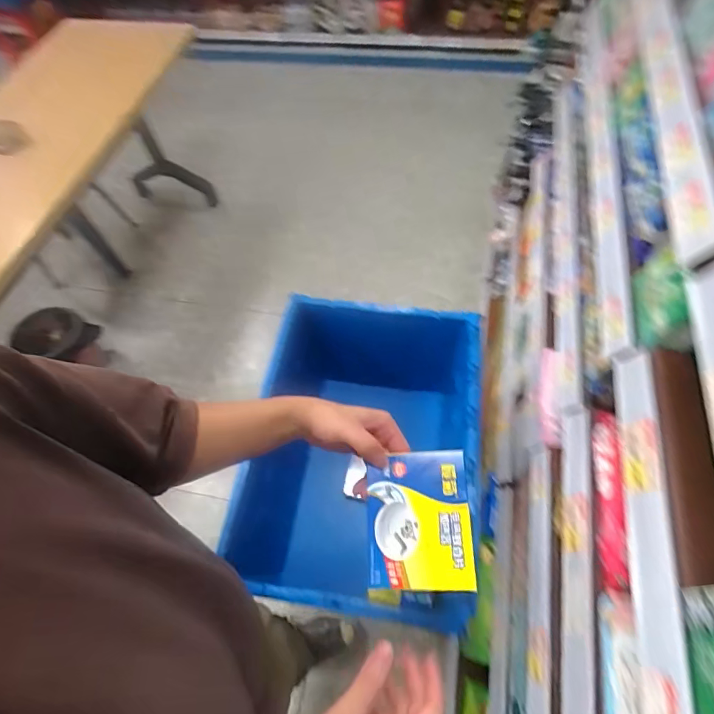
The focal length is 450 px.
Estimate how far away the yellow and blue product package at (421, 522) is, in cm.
44.7
